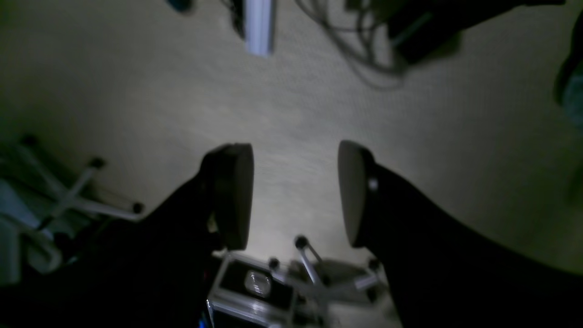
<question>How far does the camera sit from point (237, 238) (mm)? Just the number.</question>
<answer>90</answer>
